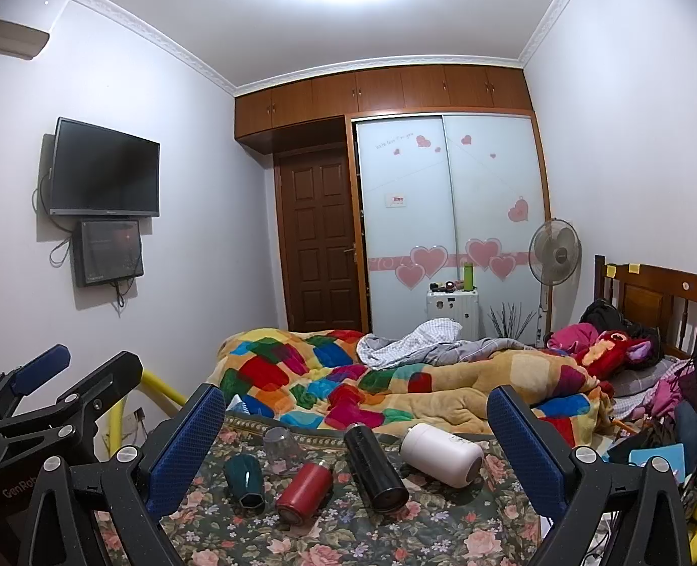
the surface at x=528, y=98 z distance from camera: 191.9 centimetres
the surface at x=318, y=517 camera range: 38.9 centimetres
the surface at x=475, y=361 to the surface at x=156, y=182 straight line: 173.8 centimetres
